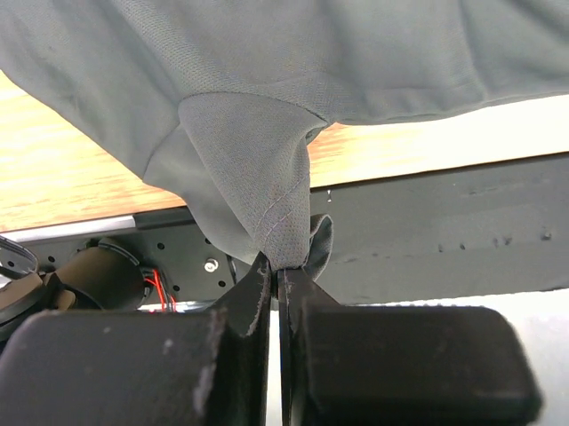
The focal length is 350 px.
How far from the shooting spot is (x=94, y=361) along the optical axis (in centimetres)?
3.1

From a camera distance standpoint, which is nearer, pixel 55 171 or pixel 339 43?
pixel 339 43

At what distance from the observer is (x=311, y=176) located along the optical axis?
0.25 m

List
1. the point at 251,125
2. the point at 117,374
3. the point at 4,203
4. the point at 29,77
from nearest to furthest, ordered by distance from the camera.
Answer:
the point at 117,374
the point at 251,125
the point at 29,77
the point at 4,203

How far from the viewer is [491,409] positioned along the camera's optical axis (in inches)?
1.14

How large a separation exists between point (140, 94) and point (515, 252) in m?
0.29

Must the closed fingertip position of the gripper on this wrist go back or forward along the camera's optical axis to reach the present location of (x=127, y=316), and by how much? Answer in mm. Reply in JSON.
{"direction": "back", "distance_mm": 116}

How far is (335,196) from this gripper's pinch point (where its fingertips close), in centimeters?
11.6

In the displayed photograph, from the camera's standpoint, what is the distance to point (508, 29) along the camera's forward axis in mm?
198

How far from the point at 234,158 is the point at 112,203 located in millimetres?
136

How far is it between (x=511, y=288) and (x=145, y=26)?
12.41 inches

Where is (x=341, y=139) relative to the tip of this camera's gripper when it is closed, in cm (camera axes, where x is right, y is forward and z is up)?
(4.2, 8.9, 7.0)

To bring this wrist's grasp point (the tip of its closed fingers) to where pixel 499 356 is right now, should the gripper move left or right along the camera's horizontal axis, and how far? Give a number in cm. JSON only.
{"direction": "right", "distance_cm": 2.3}

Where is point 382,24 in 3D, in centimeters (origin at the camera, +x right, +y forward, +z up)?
(5.6, 20.0, 11.1)

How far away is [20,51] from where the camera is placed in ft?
0.72

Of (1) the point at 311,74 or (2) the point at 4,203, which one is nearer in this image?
(1) the point at 311,74

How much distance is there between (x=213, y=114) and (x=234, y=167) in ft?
0.15

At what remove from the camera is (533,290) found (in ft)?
0.88

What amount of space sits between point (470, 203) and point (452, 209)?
1.2 cm

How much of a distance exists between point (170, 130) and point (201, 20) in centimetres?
7.1

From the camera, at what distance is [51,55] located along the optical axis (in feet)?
0.73

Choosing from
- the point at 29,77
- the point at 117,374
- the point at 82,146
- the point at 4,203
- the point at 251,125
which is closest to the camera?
the point at 117,374

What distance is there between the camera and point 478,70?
0.21m

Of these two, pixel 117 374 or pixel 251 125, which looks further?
pixel 251 125

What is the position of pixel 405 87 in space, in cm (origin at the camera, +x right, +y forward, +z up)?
(7.5, 21.6, 8.0)

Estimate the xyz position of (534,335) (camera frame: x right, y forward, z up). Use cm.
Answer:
(20.7, 28.6, -10.1)

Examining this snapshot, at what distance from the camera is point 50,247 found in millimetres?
290
